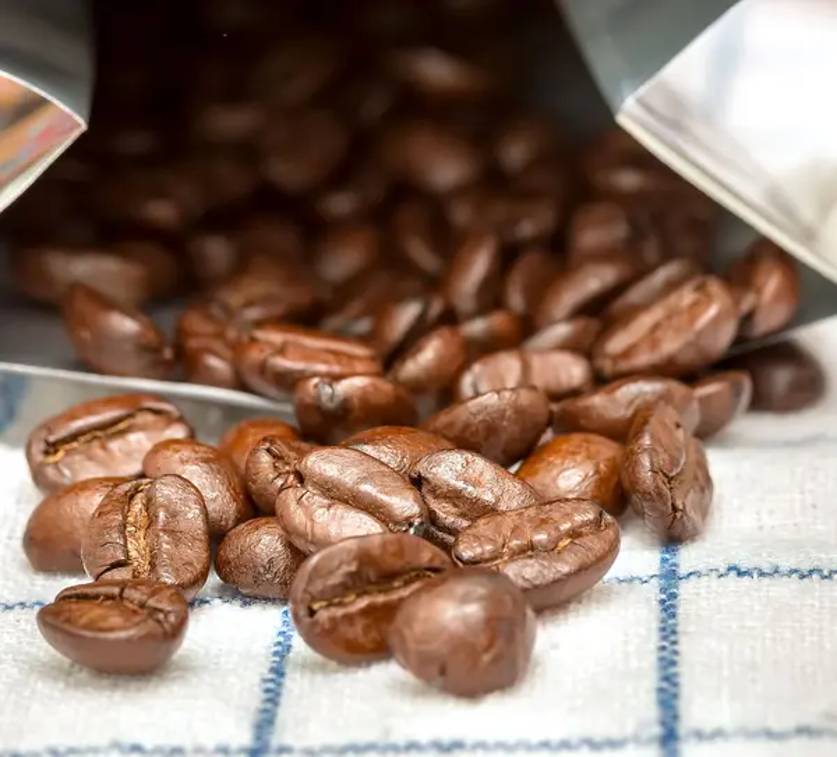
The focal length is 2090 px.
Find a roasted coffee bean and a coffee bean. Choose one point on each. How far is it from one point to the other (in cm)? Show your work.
Roasted coffee bean: pixel (101, 439), depth ≈ 15.8 cm
Coffee bean: pixel (544, 548), depth ≈ 13.7 cm
Gap across the image ≈ 3.3 cm
Depth gap = 15.8 - 13.7 = 2.1 cm
Total distance = √(gap across the image² + depth gap²) = √(3.3² + 2.1²) = 3.9 cm
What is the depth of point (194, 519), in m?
0.142
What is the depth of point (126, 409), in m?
0.159
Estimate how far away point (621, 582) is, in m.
0.143
